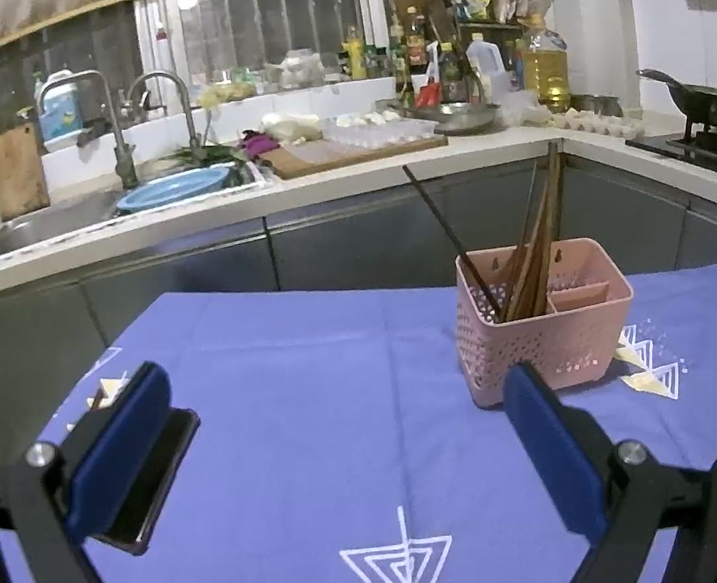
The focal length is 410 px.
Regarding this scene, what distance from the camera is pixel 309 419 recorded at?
0.386 m

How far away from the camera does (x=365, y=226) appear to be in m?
0.798

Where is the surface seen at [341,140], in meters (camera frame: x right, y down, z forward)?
(-0.038, -0.359, 0.930)

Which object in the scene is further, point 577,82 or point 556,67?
point 577,82

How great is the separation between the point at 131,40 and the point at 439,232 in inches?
42.37

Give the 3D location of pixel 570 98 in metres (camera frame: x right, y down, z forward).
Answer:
(0.692, -0.599, 1.079)

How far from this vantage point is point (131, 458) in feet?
0.259

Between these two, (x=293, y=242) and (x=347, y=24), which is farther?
(x=347, y=24)

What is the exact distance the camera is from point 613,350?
13.95 inches

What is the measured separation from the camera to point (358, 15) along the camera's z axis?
1195mm

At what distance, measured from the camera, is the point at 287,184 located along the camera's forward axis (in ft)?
2.415

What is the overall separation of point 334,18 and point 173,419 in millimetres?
1431

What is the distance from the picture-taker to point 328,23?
4.113 feet

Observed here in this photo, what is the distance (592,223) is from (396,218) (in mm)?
509

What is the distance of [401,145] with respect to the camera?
834 mm

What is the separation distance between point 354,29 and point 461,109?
20.28 inches

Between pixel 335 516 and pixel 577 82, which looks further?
pixel 577 82

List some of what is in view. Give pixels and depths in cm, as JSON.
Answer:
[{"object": "sink", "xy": [62, 223], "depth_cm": 76.3}, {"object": "kitchen counter", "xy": [328, 184], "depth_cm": 73.6}, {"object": "blue tablecloth", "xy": [316, 369], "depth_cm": 45.0}, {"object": "pink perforated utensil basket", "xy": [544, 333], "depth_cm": 32.7}]
